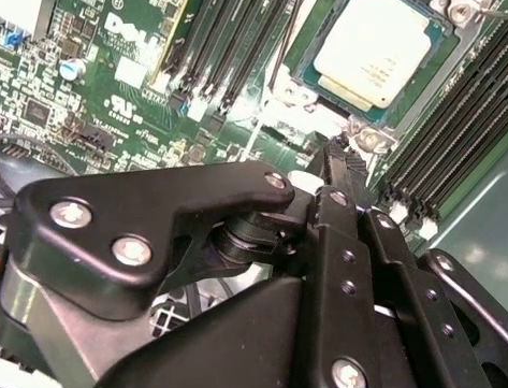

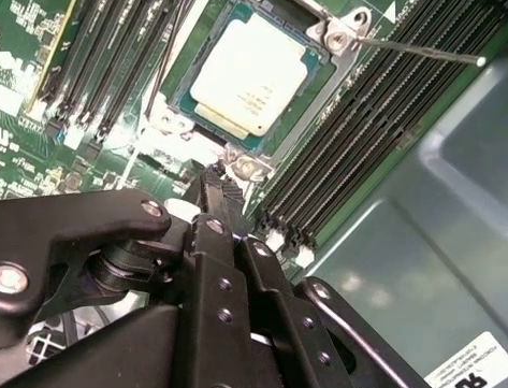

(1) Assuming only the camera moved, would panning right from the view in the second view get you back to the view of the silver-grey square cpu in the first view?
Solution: No
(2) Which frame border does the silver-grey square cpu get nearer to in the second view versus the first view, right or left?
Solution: Left
